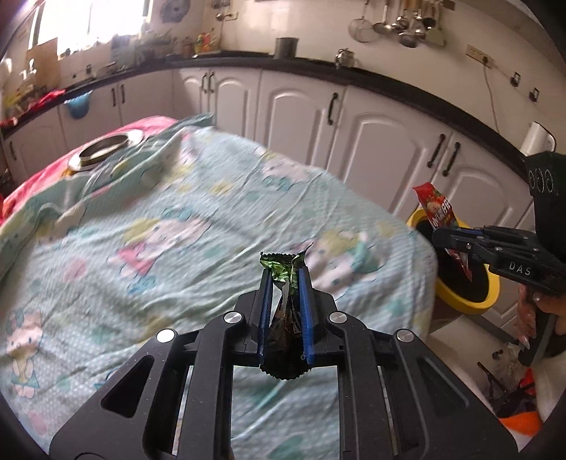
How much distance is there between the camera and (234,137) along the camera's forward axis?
0.432 m

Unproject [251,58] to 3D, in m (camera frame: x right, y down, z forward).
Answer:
(-0.139, -0.742, 0.755)

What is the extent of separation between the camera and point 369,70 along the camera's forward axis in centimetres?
95.6

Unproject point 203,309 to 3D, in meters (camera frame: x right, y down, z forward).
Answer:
(-0.067, 0.072, 0.167)

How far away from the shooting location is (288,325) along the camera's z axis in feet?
0.303

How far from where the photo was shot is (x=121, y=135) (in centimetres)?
38.3

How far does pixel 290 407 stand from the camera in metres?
0.118

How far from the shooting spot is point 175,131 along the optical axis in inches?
15.93

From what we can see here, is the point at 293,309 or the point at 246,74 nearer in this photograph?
the point at 293,309

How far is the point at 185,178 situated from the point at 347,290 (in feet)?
0.878

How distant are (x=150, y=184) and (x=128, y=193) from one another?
38mm

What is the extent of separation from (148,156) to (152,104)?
50.19 inches

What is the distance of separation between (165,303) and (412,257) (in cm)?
28.3

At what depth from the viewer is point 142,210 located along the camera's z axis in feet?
0.793

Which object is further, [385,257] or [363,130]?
[363,130]

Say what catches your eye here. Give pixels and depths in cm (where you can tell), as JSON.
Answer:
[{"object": "red wrapper", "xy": [437, 209]}, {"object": "round steel dish", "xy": [106, 150]}, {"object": "crumpled green wrapper", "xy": [283, 272], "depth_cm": 11.5}, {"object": "pale blue cartoon bedsheet", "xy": [177, 226], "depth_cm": 23.2}, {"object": "yellow-rimmed bin", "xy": [471, 308]}]

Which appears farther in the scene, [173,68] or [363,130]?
[173,68]

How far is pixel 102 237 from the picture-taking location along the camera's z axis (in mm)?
192
